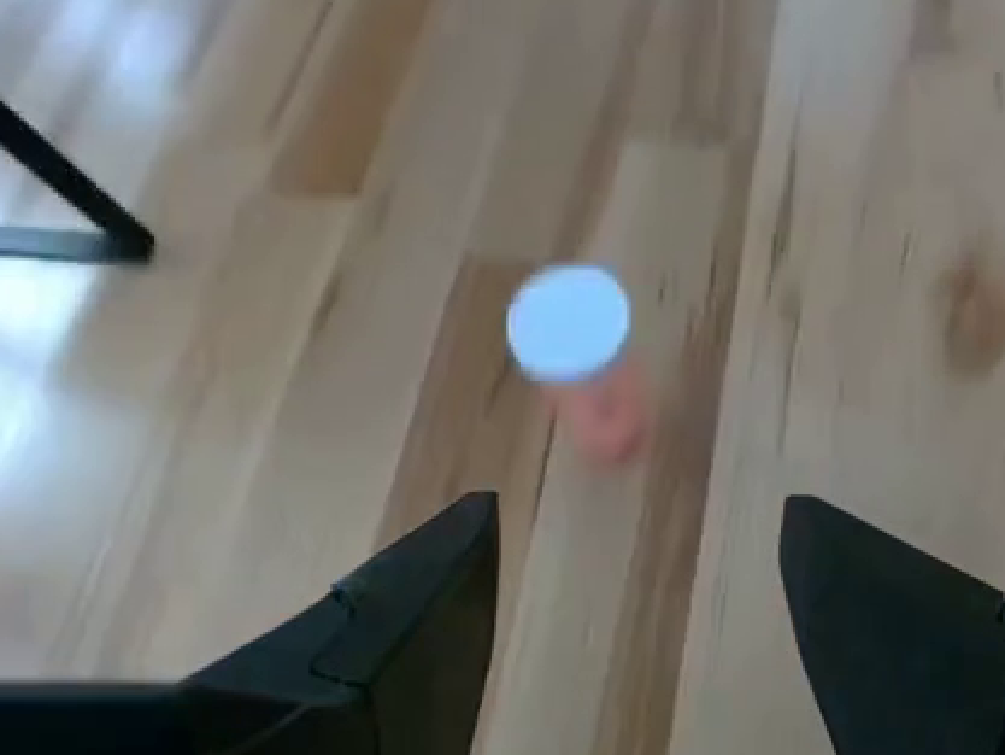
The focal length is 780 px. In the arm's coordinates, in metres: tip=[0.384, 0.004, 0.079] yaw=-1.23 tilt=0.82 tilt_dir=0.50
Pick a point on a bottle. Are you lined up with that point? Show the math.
Bottle: at (579, 370)
Going straight down, the gripper lands at: (693, 641)
Error right in the picture ≈ -0.016 m
Error up in the picture ≈ 0.044 m
Picture right, in the arm's axes = (cos(yaw), sin(yaw)) = (cos(-1.23), sin(-1.23)) = (0.334, -0.942)
Picture up, in the arm's axes = (-sin(yaw), cos(yaw)) = (0.942, 0.334)
Move = error right × picture right + error up × picture up = -0.016 × (0.334, -0.942) + 0.044 × (0.942, 0.334) = (0.036, 0.030) m
New position = tip + move = (0.384, 0.004) + (0.036, 0.030) = (0.420, 0.034) m
Distance to move = √(0.036² + 0.030²) = 0.047 m
Lined up (within 0.02 m)? 0.047 ≥ 0.02, so no
